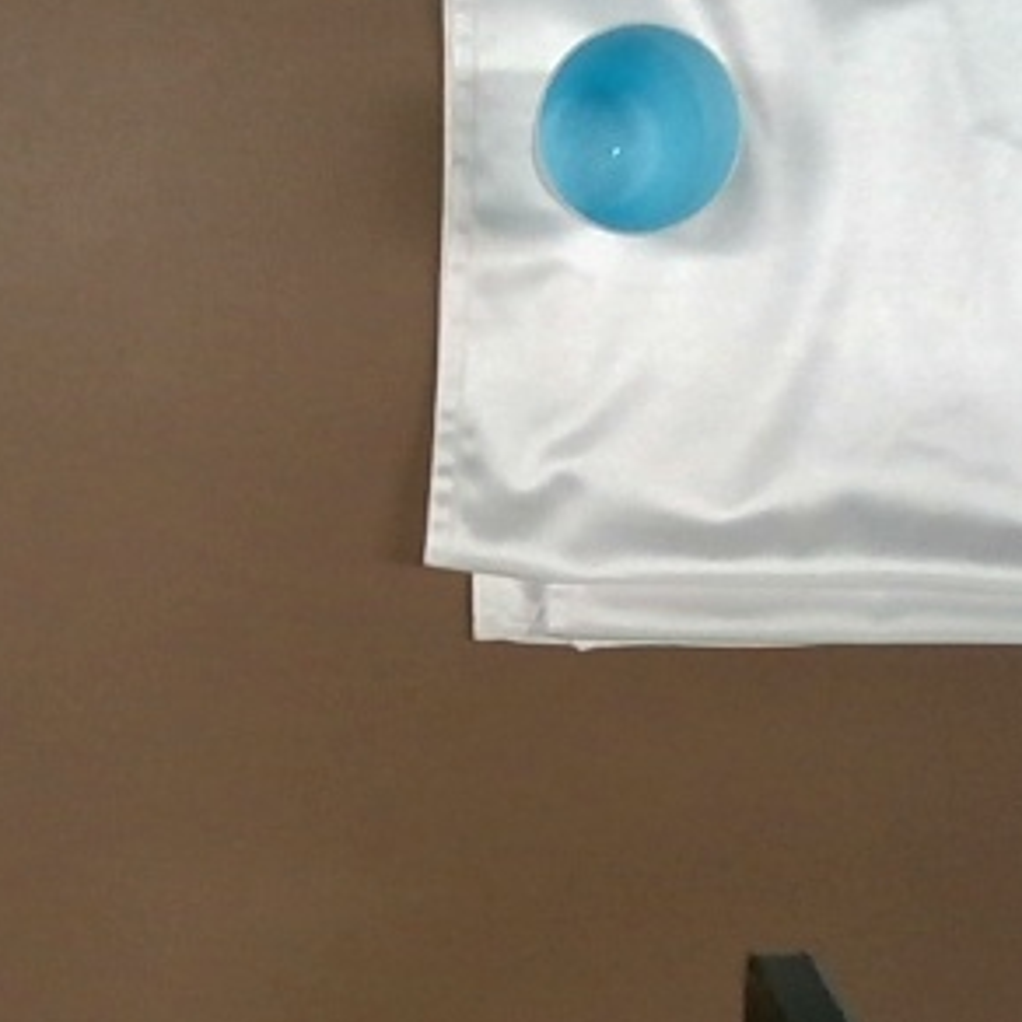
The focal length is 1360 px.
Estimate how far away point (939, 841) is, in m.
0.626
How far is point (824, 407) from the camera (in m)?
0.588
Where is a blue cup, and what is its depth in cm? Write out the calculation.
Pixel: (638, 138)
Edge pixels: (638, 26), (638, 232)
Span in pixels = 232 - 26 = 206 px
Physical span ≈ 7.3 cm
Depth = focal length × physical span / span in pixels = 1360 × 7.3 / 206 = 48.2 cm
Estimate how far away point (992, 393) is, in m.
0.587
